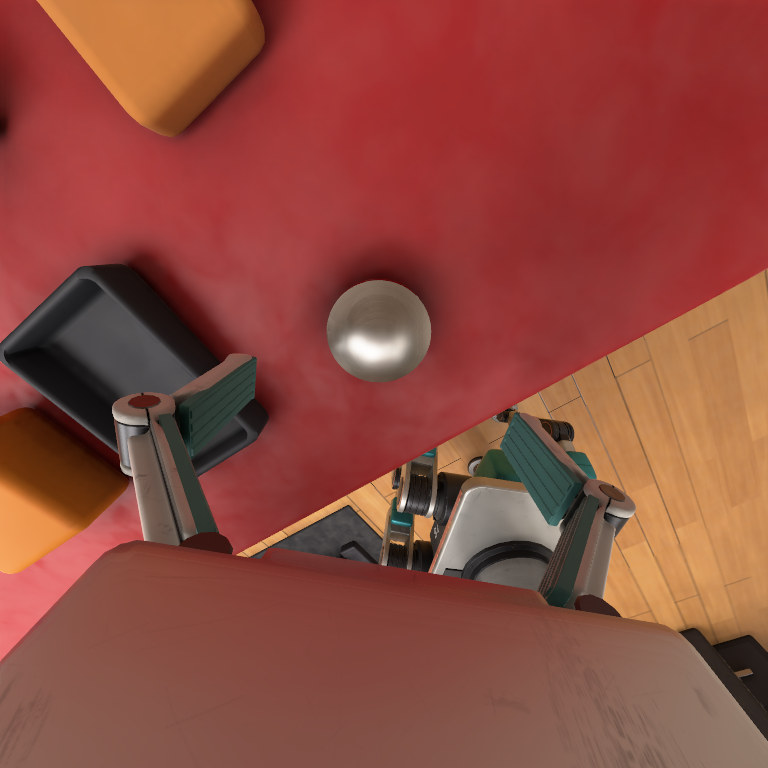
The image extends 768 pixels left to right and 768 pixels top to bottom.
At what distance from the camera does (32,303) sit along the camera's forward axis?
19.0 cm

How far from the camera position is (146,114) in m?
0.131

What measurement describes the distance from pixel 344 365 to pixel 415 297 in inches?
2.22

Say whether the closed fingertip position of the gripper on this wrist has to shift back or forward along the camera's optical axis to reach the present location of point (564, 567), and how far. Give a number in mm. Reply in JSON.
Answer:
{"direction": "back", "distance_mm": 91}

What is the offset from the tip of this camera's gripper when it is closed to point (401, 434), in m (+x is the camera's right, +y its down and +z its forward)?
(0.013, 0.028, 0.062)

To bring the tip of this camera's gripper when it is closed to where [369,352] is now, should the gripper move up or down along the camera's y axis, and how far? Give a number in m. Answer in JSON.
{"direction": "up", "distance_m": 0.029}

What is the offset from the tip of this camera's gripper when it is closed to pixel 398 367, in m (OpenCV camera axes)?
(0.008, -0.021, 0.004)

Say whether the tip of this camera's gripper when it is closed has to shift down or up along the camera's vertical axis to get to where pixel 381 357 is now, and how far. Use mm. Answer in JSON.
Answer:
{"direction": "up", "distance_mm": 26}

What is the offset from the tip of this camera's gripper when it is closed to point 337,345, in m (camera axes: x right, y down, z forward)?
(-0.027, -0.033, 0.001)

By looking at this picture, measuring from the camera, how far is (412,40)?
14.2 centimetres

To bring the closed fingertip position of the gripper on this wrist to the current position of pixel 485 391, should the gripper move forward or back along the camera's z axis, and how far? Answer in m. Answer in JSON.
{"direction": "forward", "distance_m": 0.047}

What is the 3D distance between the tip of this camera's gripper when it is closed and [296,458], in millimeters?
110

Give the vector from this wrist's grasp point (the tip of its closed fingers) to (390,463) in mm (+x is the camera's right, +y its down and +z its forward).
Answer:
(4, 53, 73)

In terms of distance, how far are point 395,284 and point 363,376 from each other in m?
0.056

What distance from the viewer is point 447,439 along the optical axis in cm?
23.7

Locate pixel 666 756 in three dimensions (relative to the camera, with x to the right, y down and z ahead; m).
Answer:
(0.034, 0.044, 0.036)

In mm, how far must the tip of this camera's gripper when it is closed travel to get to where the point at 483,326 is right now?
85

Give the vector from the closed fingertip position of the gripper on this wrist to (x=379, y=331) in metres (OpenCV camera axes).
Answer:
(-0.003, -0.039, -0.008)

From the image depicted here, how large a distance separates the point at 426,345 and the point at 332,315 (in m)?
0.056

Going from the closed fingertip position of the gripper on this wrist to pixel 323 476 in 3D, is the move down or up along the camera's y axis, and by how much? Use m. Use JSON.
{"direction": "down", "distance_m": 0.065}
